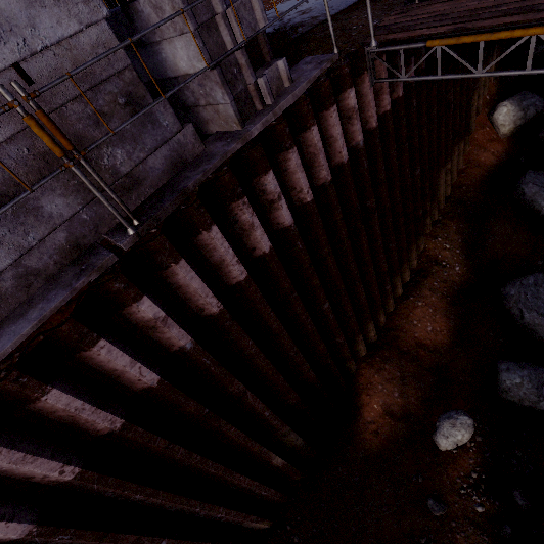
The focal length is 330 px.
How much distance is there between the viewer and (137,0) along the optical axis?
3.23 meters

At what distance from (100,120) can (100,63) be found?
1.57 ft

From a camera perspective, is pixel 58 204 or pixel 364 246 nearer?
pixel 58 204

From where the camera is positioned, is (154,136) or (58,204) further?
(154,136)

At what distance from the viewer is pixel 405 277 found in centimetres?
885

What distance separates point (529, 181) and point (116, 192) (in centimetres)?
936

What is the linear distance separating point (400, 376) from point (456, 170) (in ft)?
20.5

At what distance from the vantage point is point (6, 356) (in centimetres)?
278

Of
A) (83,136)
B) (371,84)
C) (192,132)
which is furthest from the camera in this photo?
(371,84)

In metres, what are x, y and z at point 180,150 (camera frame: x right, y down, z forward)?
(-1.04, -1.40, 3.73)

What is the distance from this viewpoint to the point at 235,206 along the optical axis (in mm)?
3715

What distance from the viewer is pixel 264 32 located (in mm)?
4001

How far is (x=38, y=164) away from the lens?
2.87m

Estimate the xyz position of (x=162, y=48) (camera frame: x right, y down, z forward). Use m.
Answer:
(-1.23, -2.51, 3.58)

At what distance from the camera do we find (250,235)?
13.3 feet

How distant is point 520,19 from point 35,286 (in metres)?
5.70

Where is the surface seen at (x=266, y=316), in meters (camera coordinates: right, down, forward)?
(-0.07, 0.62, 4.72)

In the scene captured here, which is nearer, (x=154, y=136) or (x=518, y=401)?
(x=154, y=136)

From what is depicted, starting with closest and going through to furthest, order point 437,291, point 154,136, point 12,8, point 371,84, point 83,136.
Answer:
1. point 12,8
2. point 83,136
3. point 154,136
4. point 371,84
5. point 437,291

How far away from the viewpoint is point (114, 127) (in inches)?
125

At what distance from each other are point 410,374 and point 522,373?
2.22 meters

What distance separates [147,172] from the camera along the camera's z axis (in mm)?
3544

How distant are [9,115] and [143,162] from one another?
1.11 meters
